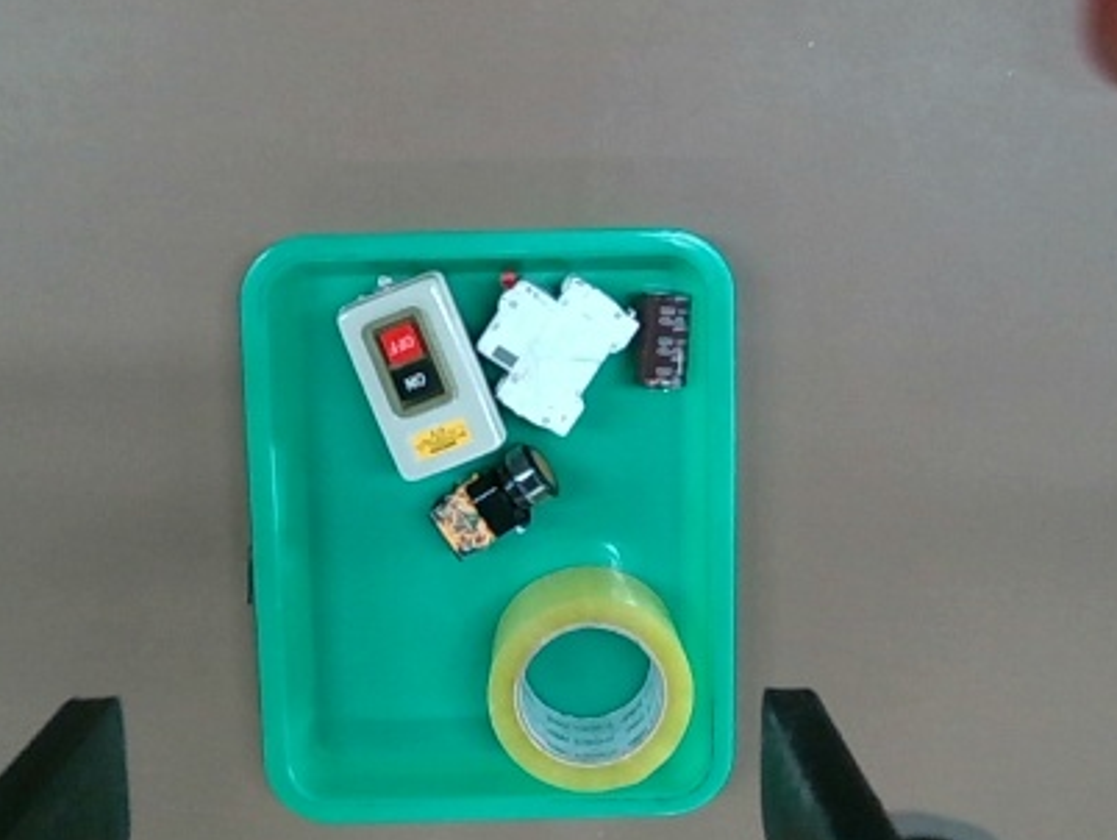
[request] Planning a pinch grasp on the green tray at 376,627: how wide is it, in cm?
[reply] 26.4 centimetres.
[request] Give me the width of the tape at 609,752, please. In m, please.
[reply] 0.109 metres.
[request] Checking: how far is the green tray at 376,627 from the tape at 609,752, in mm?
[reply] 149 millimetres.
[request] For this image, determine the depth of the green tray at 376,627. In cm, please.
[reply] 62.3 centimetres.
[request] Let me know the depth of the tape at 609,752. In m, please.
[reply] 0.590 metres.
